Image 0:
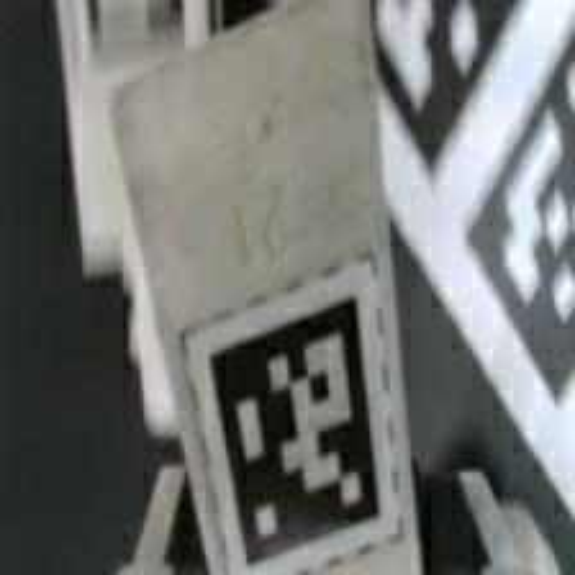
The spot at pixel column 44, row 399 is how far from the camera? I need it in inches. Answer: 5.1 inches
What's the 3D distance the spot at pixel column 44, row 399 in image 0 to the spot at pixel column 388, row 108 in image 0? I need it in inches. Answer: 4.6 inches
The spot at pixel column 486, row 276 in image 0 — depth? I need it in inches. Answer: 5.0 inches
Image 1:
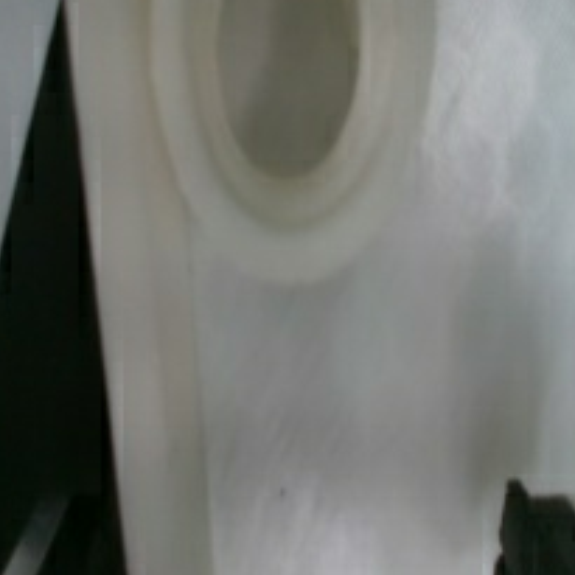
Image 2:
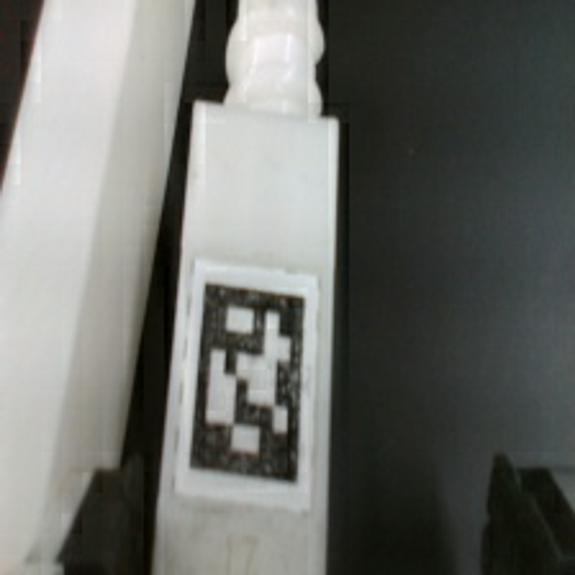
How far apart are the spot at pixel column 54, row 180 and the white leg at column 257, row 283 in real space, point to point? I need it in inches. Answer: 1.7 inches
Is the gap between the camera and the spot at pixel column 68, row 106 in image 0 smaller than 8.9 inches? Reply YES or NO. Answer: YES
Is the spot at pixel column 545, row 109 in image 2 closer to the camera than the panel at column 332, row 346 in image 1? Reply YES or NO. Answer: NO
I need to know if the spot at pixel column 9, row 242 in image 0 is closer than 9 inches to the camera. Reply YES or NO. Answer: YES
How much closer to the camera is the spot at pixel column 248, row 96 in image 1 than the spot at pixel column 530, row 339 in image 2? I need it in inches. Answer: 0.9 inches
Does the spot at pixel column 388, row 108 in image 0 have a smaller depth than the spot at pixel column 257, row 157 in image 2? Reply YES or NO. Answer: NO
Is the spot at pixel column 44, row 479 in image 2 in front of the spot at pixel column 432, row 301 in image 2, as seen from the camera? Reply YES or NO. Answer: YES
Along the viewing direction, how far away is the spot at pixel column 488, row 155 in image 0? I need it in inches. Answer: 4.8 inches
